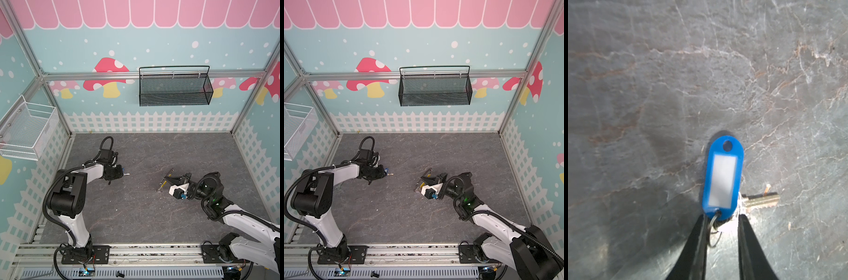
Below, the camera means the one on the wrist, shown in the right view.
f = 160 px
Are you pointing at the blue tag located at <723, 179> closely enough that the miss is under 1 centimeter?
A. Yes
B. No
B
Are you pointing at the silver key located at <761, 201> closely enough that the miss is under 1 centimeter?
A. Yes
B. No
B
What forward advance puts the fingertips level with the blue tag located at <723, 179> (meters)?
0.012 meters
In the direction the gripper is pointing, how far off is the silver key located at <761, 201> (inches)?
0.8 inches
